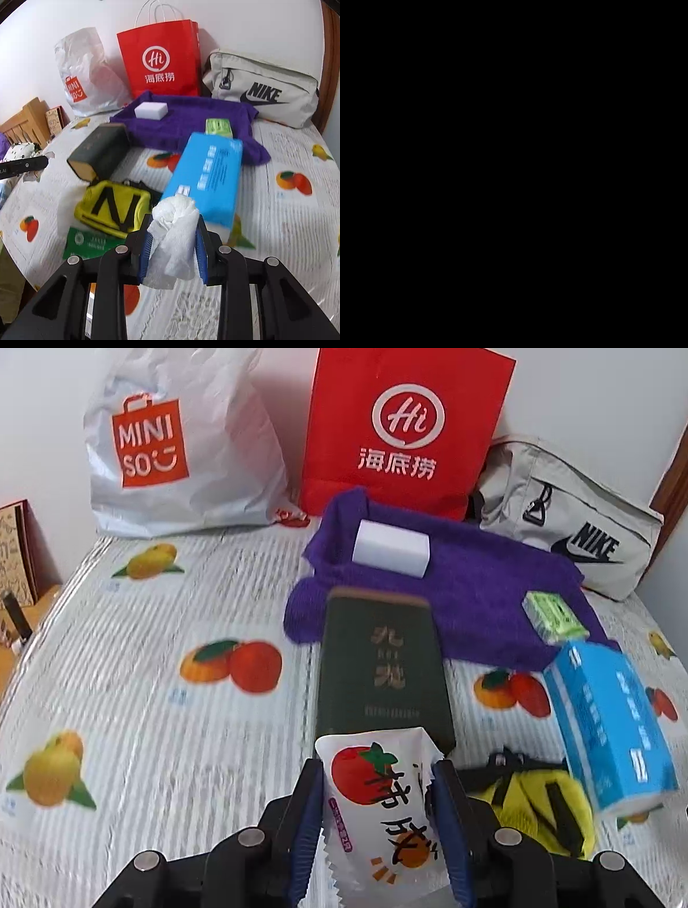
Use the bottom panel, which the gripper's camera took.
<question>Which one is more distant from the lens: the surface at (391,438) or the persimmon snack packet at (384,822)?</question>
<answer>The surface at (391,438)</answer>
<question>Judging by depth only, is the surface at (423,582) nearer to the viewer than the surface at (98,638)? Yes or no?</question>
<answer>No</answer>
<question>Guess how far the surface at (200,828) is from the lens.</question>
<answer>18.0 cm</answer>
<question>What is the true 3D distance from the surface at (135,473) to the persimmon snack packet at (384,822)?</question>
<answer>38.7 cm</answer>
